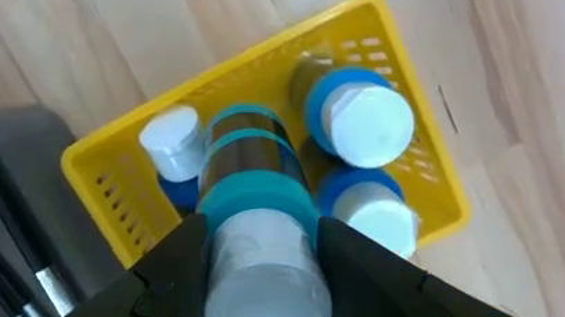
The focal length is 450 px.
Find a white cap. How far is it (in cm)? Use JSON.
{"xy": [367, 112], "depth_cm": 14.5}
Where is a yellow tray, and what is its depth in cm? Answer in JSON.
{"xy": [148, 222], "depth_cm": 24.3}
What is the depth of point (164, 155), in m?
0.189
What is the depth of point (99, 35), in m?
0.242
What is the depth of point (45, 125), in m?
0.254
